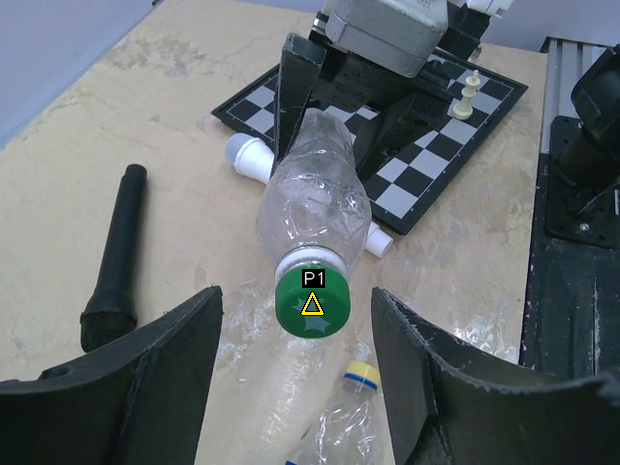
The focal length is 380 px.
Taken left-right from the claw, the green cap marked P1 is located 0.7 cm to the right.
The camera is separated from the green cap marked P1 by 14.2 cm.
